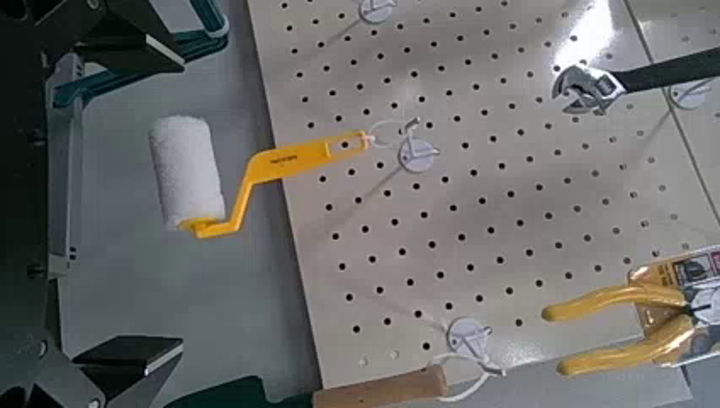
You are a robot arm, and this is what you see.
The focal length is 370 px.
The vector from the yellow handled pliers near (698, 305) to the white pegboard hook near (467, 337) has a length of 16.5 centimeters.
